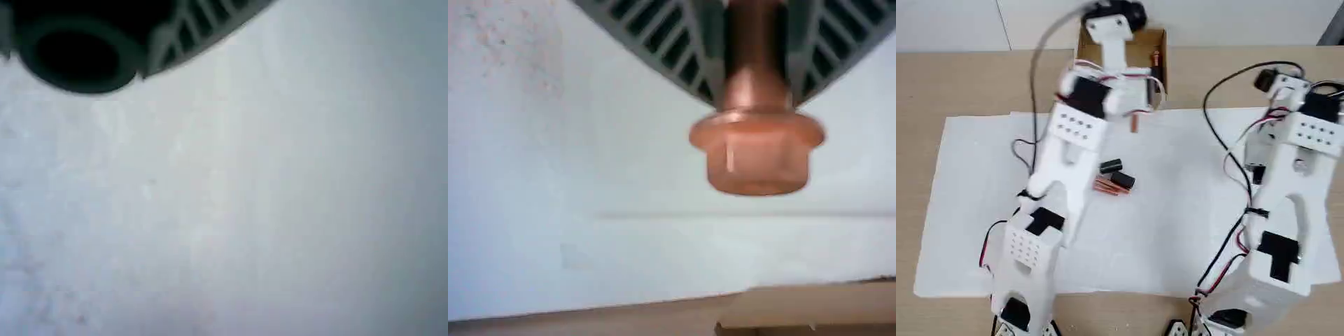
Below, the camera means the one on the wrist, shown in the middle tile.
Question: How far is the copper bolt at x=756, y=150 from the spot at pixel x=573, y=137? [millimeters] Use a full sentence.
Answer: The spot at pixel x=573, y=137 lies at a distance from the copper bolt at x=756, y=150 of about 204 millimeters.

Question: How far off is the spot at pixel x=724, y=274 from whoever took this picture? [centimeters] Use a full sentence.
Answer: The camera is separated from the spot at pixel x=724, y=274 by 29 centimeters.

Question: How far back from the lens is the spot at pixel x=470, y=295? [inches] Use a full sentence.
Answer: In this image, the depth of the spot at pixel x=470, y=295 is roughly 9 inches.

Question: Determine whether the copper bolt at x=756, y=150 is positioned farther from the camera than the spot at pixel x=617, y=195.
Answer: No.

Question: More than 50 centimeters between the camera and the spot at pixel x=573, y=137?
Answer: No.

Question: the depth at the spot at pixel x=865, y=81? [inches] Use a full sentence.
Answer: The camera sees the spot at pixel x=865, y=81 at a depth of 12 inches.

